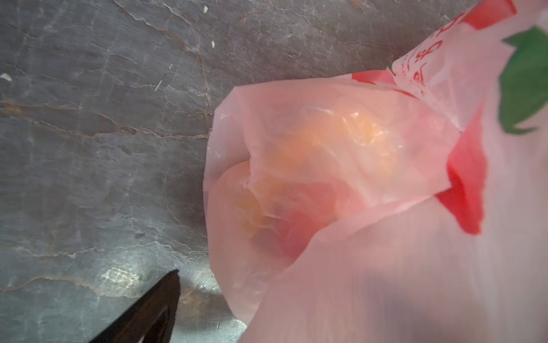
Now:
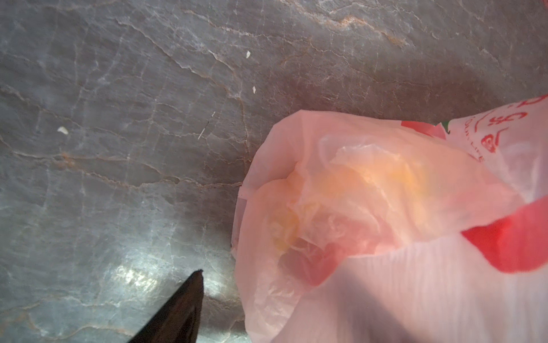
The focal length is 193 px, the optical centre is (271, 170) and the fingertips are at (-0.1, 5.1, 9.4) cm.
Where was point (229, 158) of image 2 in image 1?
[189, 110]
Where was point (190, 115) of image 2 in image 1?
[146, 67]
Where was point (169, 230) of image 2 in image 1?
[127, 180]
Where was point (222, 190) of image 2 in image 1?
[182, 142]
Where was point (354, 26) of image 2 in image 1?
out of view
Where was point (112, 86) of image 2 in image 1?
[60, 34]
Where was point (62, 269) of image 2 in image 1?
[9, 219]
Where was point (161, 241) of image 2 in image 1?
[118, 192]
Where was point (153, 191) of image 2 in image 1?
[108, 141]
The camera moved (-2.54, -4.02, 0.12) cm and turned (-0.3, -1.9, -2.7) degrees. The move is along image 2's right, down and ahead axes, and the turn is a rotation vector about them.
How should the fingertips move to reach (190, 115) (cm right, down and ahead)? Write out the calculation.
Same point in image 1: (146, 67)
Lens distortion: small
Without the rotation = (146, 67) rotated by (0.3, 1.9, 2.7) degrees = (159, 62)
Parallax in y = 62 − 115 = -53 px
Pixels from centre = 62 − 170 = -108 px
Depth = (focal length × move down − pixels from centre × move ahead) / parallax = (193 × (-4.02) − (-108) × 0.12) / (-53) = (-775.86 − (-12.96)) / (-53) = -762.9 / (-53) = 14.4 cm
Right of the camera ≈ -6.1 cm
Down from the camera ≈ -3.8 cm
From the fingertips = (right, down, depth) − fingertips = (-6.1, -3.8, 14.4) − (-0.1, 5.1, 9.4) = (-6.0, -8.9, 5.0) cm
Between the fingers? no
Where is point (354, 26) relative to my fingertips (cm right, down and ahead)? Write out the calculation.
Same point in image 1: out of view, so can't triangulate
Estimated depth ≈ 20.2 cm
Right of the camera ≈ 8.7 cm
Down from the camera ≈ -14.1 cm
From the fingertips = (right, down, depth) − fingertips = (8.7, -14.1, 20.2) − (-0.1, 5.1, 9.4) = (8.8, -19.2, 10.8) cm
Between the fingers? no
